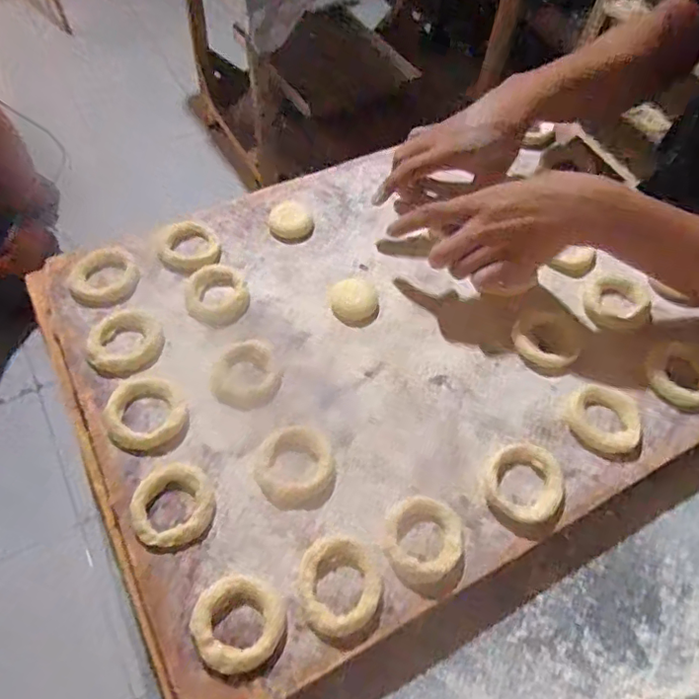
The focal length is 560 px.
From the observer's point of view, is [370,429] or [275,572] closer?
[275,572]

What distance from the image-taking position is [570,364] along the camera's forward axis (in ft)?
1.617

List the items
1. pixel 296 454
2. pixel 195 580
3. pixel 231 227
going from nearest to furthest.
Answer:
pixel 195 580
pixel 296 454
pixel 231 227

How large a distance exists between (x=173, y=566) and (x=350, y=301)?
0.264m

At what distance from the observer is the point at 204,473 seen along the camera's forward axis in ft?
1.391

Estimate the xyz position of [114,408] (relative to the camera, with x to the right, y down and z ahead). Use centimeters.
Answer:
(-18.7, 4.7, 44.2)

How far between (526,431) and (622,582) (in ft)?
0.442

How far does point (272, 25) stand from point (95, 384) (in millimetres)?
1191

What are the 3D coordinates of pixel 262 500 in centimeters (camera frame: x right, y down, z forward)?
(-6.5, 11.3, 41.7)

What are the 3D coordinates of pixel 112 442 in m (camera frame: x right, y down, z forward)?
(-0.185, 0.073, 0.434)

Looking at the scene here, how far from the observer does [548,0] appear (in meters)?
1.550

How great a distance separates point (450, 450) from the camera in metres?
0.452

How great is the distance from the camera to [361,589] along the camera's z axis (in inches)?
15.28

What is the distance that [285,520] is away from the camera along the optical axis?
16.24 inches

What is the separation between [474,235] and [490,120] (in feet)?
0.403

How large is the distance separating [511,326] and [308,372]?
7.48 inches

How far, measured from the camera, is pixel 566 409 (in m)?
0.469

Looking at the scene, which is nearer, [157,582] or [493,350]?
[157,582]

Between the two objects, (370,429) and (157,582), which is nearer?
(157,582)

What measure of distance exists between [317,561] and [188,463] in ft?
0.401

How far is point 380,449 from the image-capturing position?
0.445 m

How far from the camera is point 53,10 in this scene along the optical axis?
2.242m

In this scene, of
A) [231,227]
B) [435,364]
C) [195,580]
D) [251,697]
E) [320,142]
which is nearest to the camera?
[251,697]
